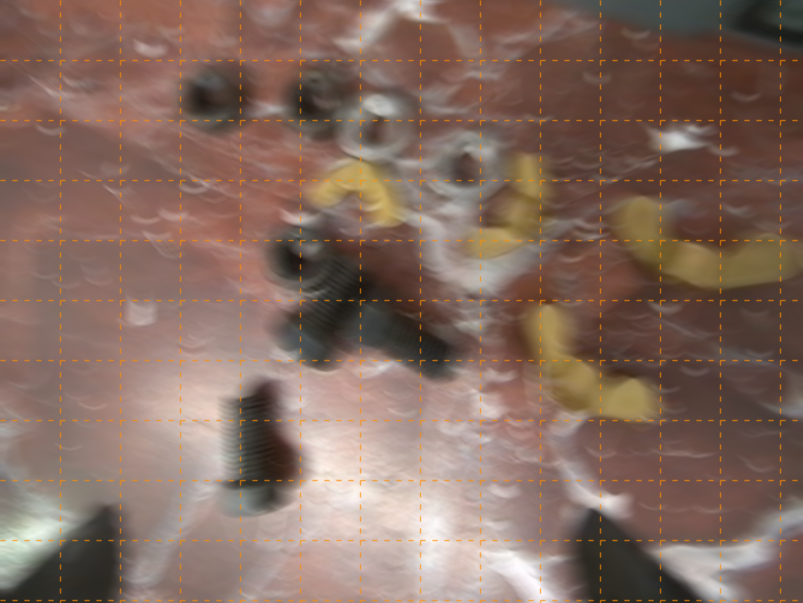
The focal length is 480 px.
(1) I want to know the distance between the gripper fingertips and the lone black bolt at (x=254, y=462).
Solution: About 0.104m.
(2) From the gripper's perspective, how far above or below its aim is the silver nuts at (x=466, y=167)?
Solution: Up: 0.032m.
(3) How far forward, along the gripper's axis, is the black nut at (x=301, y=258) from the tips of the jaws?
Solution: About 0.118m.
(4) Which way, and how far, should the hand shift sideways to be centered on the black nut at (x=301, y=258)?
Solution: Left: 0.015m.
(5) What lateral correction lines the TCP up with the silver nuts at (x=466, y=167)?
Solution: Right: 0.051m.
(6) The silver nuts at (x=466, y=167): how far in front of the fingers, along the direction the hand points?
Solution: About 0.118m.
